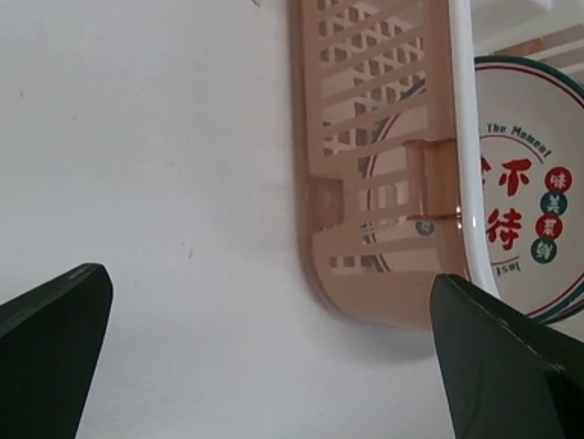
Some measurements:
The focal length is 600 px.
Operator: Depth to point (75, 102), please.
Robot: 34.2cm.
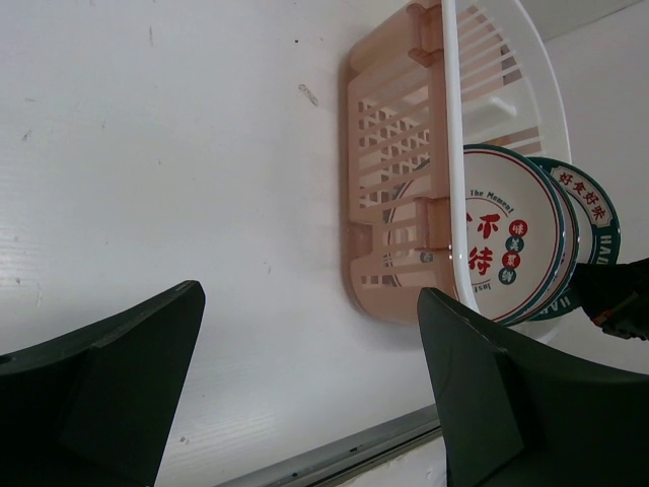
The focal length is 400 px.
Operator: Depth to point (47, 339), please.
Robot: 26.3cm.
